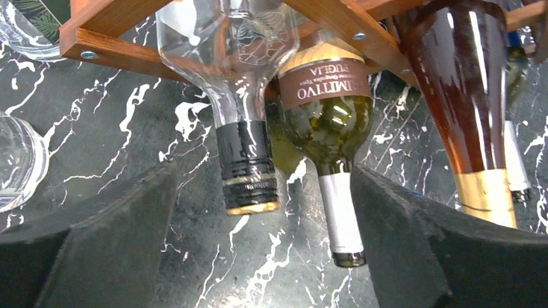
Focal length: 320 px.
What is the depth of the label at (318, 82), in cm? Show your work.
True size: about 6.6 cm
Edges: (280, 89), (366, 74)
Size in pixels = sqrt((366 - 280)^2 + (89 - 74)^2) = 87 px
Distance = focal length * true size / size in pixels = 320 * 6.6 / 87 = 24.3 cm
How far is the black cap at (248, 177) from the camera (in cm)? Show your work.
True size: about 4.7 cm
Edges: (242, 121), (252, 213)
Size in pixels = sqrt((252 - 242)^2 + (213 - 121)^2) = 93 px
Distance = focal length * true size / size in pixels = 320 * 4.7 / 93 = 16.2 cm
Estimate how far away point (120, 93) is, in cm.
31.8
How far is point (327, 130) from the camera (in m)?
0.239
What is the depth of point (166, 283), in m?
0.291
